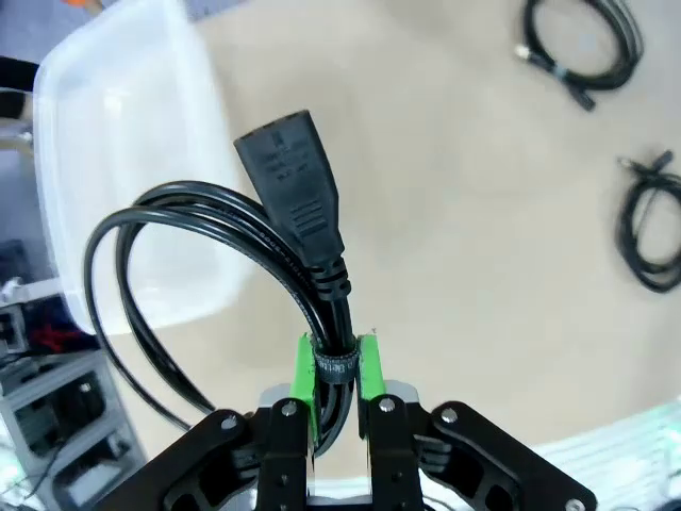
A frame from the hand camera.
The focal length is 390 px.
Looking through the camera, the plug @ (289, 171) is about ten centimetres away.
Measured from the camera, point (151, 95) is forty-one centimetres away.
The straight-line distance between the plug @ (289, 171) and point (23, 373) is two hundred five centimetres.
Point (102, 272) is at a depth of forty centimetres.
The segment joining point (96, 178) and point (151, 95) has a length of thirteen centimetres.
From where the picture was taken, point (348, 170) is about thirty-nine centimetres away.
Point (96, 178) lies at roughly forty-two centimetres from the camera.
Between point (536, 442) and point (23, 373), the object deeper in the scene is point (23, 373).
